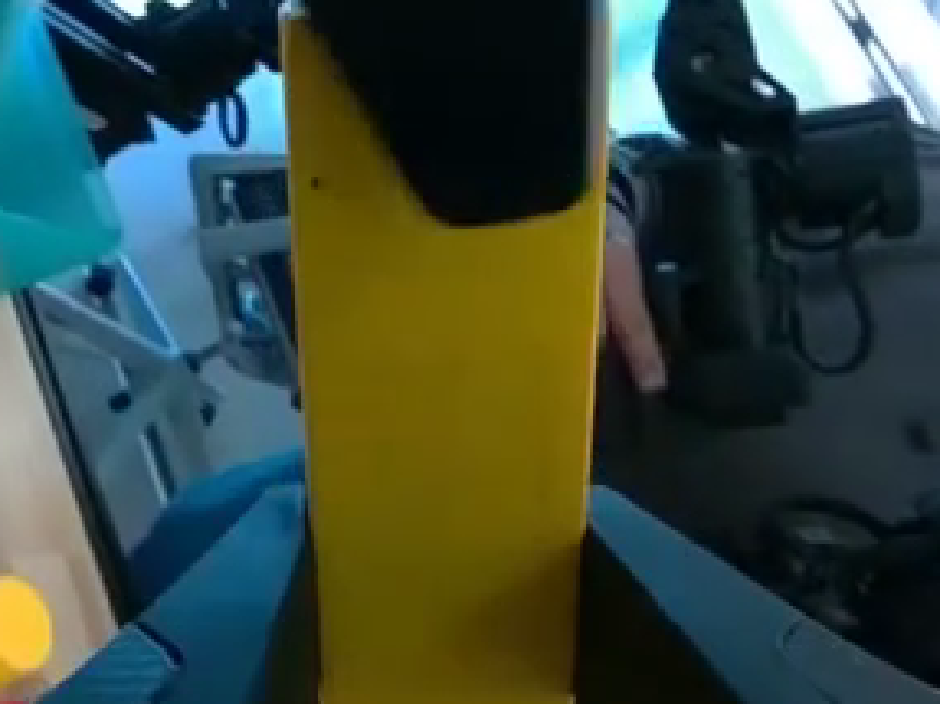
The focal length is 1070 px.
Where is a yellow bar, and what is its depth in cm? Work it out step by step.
Pixel: (443, 312)
Edge pixels: (305, 403), (589, 388)
Size in the image = sqrt((589 - 305)^2 + (403 - 388)^2) = 284 px
Real size ≈ 2.4 cm
Depth = focal length * real size / size in the image = 1070 * 2.4 / 284 = 9.0 cm
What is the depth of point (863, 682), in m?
0.07
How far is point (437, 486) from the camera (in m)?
0.09
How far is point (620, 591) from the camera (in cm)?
8.7
